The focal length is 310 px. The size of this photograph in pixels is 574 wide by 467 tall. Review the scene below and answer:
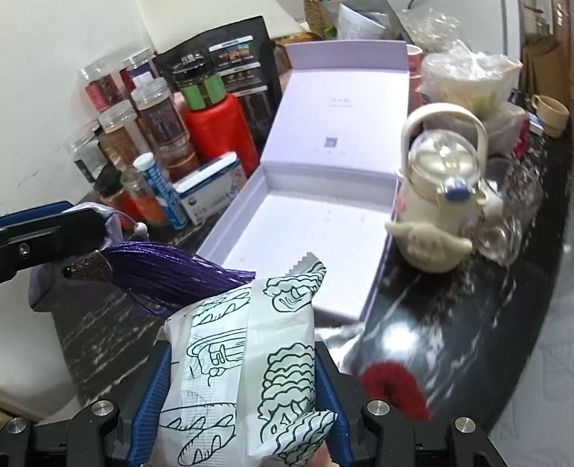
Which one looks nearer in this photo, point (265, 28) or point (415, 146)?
point (415, 146)

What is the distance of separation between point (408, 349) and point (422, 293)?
7.4 cm

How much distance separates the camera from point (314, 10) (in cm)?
61.3

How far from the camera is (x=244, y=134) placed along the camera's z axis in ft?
1.739

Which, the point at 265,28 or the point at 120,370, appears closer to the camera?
the point at 120,370

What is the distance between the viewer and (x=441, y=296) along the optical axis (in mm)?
337

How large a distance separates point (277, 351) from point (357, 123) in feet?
1.416

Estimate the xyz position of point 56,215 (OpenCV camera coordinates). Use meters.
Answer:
(-0.091, -0.010, 0.098)

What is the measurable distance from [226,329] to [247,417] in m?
0.031

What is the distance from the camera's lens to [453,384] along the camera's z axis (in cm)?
26.4

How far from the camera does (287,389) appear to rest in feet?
0.266

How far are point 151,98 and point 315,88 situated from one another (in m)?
0.278

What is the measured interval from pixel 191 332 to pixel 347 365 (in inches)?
7.86

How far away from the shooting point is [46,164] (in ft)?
1.569

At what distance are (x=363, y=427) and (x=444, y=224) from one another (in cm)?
26.5

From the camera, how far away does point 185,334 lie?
0.098 meters

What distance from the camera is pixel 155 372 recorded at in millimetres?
81

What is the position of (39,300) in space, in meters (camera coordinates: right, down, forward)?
(-0.108, 0.027, 0.101)

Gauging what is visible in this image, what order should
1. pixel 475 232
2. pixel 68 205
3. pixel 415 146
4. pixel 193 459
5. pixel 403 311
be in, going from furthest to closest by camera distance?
pixel 475 232
pixel 403 311
pixel 415 146
pixel 68 205
pixel 193 459

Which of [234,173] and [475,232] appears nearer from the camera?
[475,232]

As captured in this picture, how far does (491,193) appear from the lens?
1.091 feet

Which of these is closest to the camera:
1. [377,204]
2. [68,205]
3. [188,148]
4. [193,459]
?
[193,459]

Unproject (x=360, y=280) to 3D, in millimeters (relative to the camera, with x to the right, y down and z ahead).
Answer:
(93, 56, 373)
